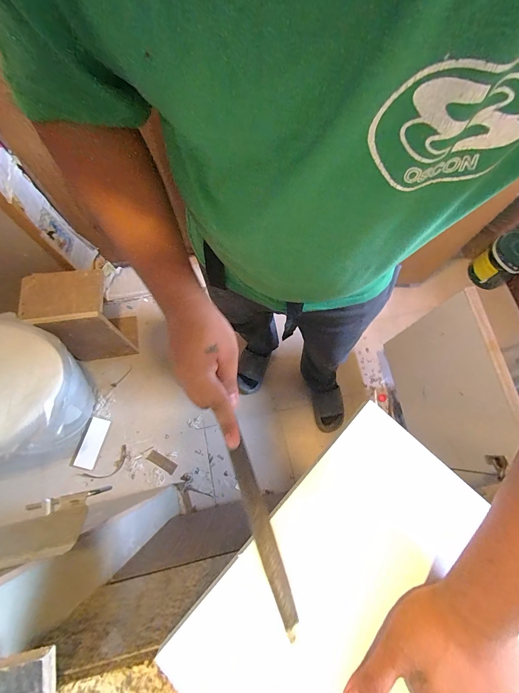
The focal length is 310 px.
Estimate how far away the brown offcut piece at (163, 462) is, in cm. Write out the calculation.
Endpoints: (149, 453), (175, 470)
True span ≈ 11.6 cm
Apparent span = sqrt((175 - 149)^2 + (470 - 453)^2) = 31 px
Depth = focal length * true span / apparent span = 310 * 11.6 / 31 = 116.0 cm
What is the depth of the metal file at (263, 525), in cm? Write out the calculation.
Endpoints: (237, 445), (294, 638)
True span ≈ 19.1 cm
Apparent span = sqrt((294 - 237)^2 + (638 - 445)^2) = 201 px
Depth = focal length * true span / apparent span = 310 * 19.1 / 201 = 29.5 cm
